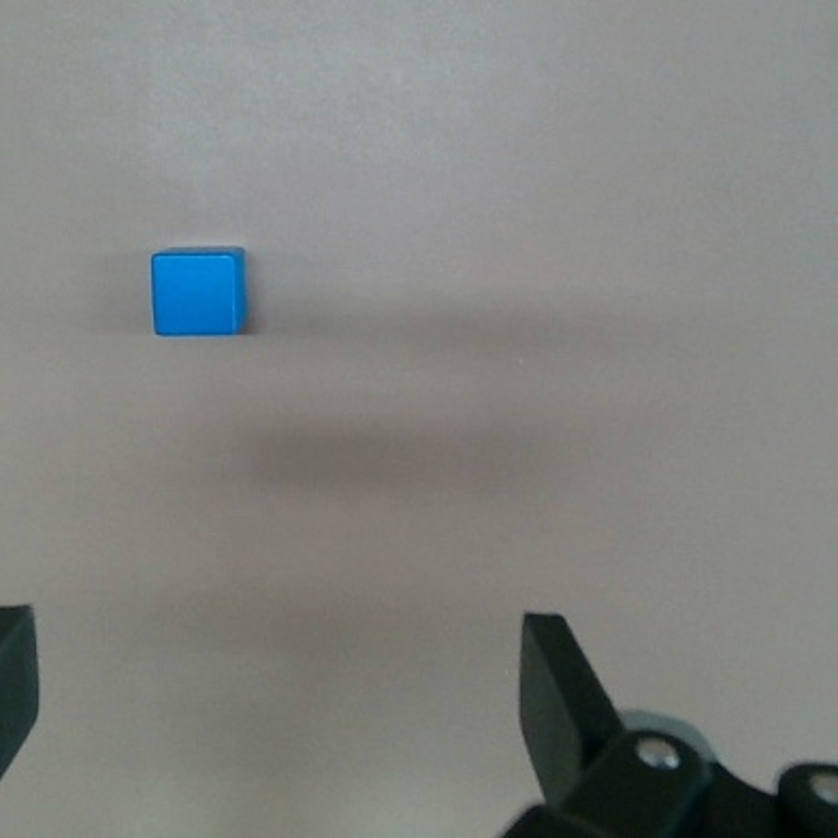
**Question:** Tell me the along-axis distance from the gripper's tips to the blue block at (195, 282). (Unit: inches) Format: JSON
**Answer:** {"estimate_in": 13.2}

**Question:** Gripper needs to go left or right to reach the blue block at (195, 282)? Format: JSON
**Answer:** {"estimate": "left"}

